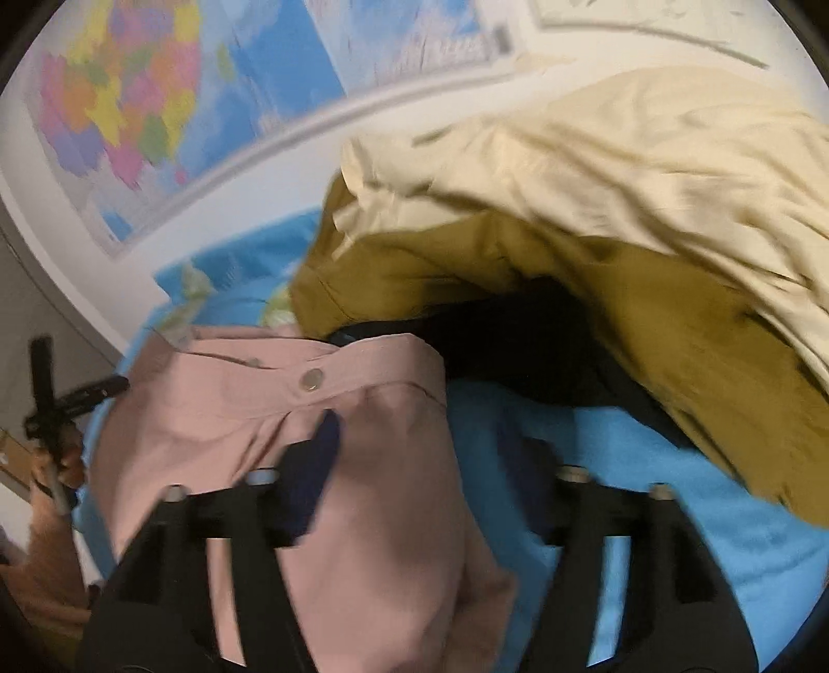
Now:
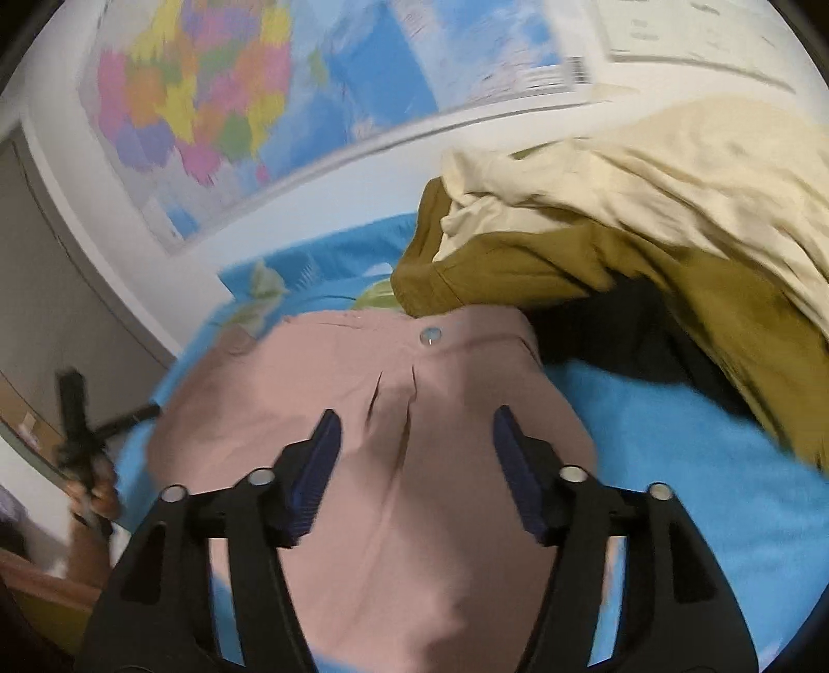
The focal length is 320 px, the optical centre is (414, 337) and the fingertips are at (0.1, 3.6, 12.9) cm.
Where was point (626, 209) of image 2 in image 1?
[539, 195]
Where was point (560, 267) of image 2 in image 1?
[453, 269]
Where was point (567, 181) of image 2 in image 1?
[468, 165]
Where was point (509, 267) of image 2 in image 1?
[399, 270]
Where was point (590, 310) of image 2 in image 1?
[508, 327]
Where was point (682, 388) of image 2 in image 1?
[615, 412]
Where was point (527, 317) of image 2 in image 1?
[429, 342]
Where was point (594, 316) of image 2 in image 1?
[514, 335]
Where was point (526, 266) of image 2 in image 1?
[416, 269]
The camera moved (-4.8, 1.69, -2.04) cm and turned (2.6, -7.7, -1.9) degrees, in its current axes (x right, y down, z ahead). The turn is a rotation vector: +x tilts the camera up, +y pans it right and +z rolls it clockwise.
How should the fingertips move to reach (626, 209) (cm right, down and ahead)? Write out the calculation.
Match in image 1: (539, 195)
Lens distortion: too large to triangulate
Estimated depth: about 15.1 cm
Right of the camera: about 12.9 cm
Down from the camera: about -7.8 cm
From the fingertips = (right, down, depth) - fingertips = (12.9, -7.8, 15.1) - (0.1, 3.6, 12.9) = (12.8, -11.4, 2.2) cm
Is that point where the fingertips would close? no
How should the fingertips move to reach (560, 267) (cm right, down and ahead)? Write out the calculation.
Match in image 1: (453, 269)
Lens distortion: too large to triangulate
Estimated depth: about 18.3 cm
Right of the camera: about 9.2 cm
Down from the camera: about -4.4 cm
From the fingertips = (right, down, depth) - fingertips = (9.2, -4.4, 18.3) - (0.1, 3.6, 12.9) = (9.1, -8.0, 5.4) cm
Is that point where the fingertips would close? no
